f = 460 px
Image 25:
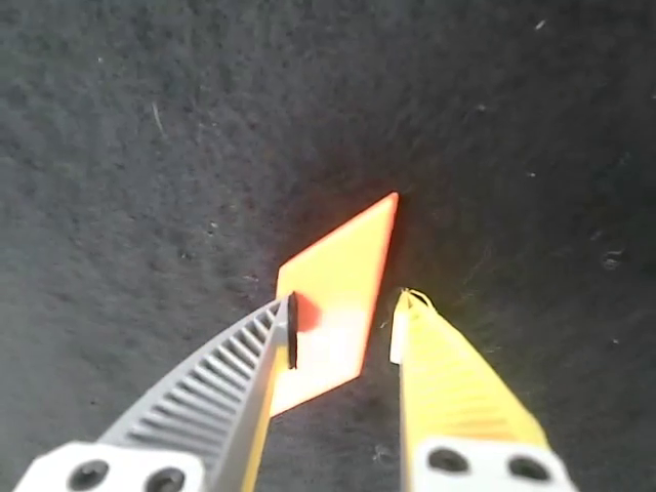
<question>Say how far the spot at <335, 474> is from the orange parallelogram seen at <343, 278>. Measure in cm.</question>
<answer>7.6 centimeters</answer>
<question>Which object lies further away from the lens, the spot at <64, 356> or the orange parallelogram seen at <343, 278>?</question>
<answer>The spot at <64, 356></answer>
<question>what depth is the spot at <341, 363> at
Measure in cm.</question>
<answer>13.0 centimeters</answer>
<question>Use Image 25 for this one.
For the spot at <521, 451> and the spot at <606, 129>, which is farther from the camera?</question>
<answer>The spot at <606, 129></answer>
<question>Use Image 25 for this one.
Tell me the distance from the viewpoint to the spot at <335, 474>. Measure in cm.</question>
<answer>15.5 centimeters</answer>
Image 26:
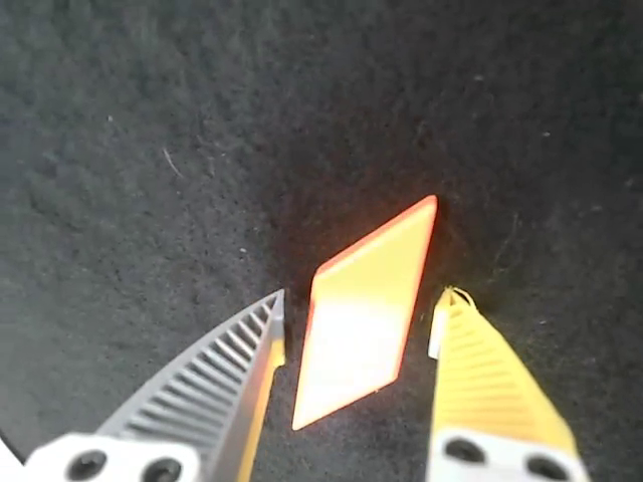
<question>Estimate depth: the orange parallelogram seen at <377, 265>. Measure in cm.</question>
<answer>11.6 centimeters</answer>
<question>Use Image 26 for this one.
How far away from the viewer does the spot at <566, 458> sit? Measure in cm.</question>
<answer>7.1 centimeters</answer>
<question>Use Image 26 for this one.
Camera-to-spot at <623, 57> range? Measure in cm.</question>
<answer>8.9 centimeters</answer>
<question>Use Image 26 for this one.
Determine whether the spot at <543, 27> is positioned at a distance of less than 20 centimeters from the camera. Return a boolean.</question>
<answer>True</answer>
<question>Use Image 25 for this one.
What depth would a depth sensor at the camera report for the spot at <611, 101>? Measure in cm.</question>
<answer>10.1 centimeters</answer>
